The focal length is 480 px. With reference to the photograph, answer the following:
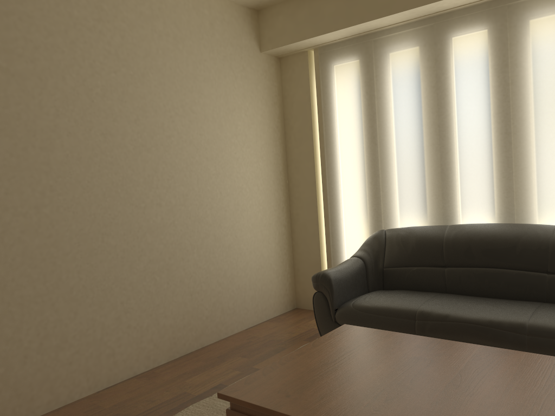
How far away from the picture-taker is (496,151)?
369 cm

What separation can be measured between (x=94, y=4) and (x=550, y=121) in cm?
332

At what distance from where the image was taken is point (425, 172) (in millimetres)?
4047

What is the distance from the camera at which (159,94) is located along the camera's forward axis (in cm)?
372

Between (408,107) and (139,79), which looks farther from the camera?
(408,107)

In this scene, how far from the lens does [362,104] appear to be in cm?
436

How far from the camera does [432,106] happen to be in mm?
3967

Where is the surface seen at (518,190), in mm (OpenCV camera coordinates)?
(1812, -133, 3616)

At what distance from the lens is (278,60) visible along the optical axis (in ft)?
16.1

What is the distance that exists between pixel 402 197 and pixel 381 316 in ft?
4.28

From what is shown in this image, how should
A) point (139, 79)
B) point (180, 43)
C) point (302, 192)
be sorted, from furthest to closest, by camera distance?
point (302, 192), point (180, 43), point (139, 79)

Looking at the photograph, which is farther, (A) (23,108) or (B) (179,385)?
(B) (179,385)

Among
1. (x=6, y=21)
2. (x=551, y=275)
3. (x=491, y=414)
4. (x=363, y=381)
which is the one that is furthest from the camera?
(x=551, y=275)

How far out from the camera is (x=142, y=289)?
141 inches

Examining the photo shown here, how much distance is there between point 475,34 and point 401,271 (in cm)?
192

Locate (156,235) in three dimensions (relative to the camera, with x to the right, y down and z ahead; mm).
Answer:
(-924, 214, 3681)

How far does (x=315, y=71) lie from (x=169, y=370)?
9.82 feet

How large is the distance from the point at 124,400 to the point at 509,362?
7.61ft

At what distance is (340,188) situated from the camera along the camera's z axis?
4.58m

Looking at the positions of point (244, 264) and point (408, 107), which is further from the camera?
point (244, 264)

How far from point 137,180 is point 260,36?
203cm

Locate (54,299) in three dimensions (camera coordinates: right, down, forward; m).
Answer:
(-1.42, 0.58, 3.05)

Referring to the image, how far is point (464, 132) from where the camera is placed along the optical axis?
3.83 meters
